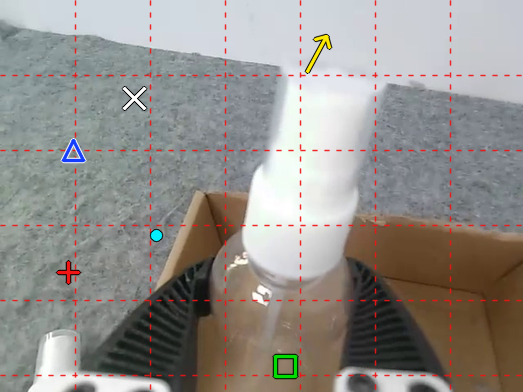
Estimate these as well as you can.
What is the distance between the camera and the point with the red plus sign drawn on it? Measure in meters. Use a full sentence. The camera sees the point with the red plus sign drawn on it at a depth of 0.220m.
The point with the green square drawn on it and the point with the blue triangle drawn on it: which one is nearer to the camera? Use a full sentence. In the comparison between the point with the green square drawn on it and the point with the blue triangle drawn on it, the closer to the camera is the point with the green square drawn on it.
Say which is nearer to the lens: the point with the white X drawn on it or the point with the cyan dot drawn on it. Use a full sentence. In this photo, of the point with the white X drawn on it and the point with the cyan dot drawn on it, the one closer to the camera is the point with the cyan dot drawn on it.
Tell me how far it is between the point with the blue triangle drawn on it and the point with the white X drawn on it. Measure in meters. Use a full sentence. Straight-line distance, the point with the blue triangle drawn on it to the point with the white X drawn on it: 0.067m.
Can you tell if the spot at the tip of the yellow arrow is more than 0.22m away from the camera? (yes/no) Yes
